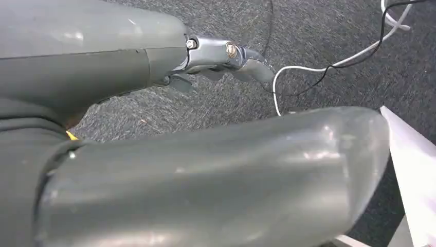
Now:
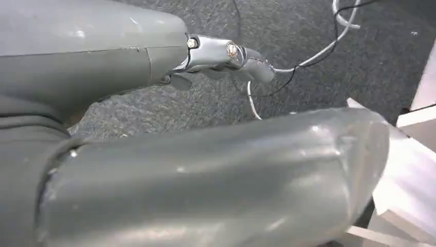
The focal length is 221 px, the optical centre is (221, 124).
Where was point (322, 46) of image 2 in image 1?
[359, 46]
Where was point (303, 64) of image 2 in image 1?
[336, 65]
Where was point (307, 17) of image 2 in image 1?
[346, 14]
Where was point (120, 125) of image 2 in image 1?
[139, 110]
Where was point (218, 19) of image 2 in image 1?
[250, 9]
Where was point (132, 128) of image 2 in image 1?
[151, 114]
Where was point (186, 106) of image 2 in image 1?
[206, 98]
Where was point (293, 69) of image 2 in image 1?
[325, 69]
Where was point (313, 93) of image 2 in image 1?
[343, 97]
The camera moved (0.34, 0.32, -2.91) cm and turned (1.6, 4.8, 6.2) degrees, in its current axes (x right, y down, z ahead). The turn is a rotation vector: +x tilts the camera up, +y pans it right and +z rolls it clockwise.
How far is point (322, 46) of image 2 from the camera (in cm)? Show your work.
Same point in image 1: (359, 46)
Lens distortion: small
Without the rotation = (359, 46) rotated by (-1.6, -4.8, -6.2) degrees = (325, 44)
Shift in x = 325 - 322 = 3 px, too small to triangulate
Depth ~ 92.6 cm
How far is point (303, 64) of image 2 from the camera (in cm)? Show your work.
Same point in image 1: (336, 65)
Lens distortion: small
Without the rotation = (336, 65) rotated by (-1.6, -4.8, -6.2) degrees = (306, 63)
Shift in x = 306 - 303 = 3 px, too small to triangulate
Depth ~ 89.3 cm
